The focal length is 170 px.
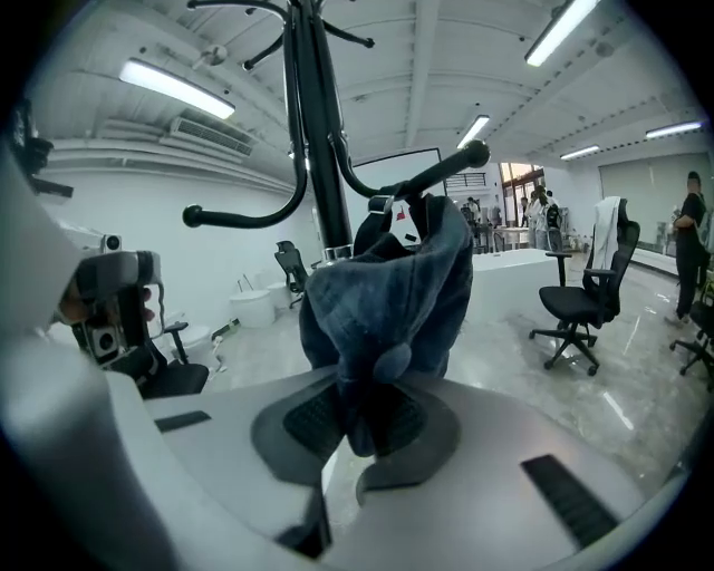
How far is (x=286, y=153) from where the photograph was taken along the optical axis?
2.715 m

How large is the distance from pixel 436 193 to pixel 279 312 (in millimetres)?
2991

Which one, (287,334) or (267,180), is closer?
(287,334)

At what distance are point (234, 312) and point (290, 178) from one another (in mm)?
3642

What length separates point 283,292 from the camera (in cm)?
286.4

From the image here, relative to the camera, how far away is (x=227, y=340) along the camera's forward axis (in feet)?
6.778

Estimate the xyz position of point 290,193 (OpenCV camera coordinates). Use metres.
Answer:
(-1.857, -2.444, 4.252)

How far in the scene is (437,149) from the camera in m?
1.246

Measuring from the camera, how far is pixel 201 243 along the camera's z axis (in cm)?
198.5

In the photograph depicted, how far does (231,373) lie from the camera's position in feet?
4.512

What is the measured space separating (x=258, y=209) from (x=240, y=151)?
1.480m

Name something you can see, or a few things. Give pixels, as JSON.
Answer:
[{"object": "cap", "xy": [385, 284]}]

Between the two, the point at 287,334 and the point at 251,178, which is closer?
the point at 287,334

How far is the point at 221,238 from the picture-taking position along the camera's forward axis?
235.3cm

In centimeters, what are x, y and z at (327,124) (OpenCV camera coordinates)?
(-3.0, -15.8, 13.3)

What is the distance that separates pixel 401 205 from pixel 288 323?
2.192m

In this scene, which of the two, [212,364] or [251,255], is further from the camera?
[251,255]

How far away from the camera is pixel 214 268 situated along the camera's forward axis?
2222mm
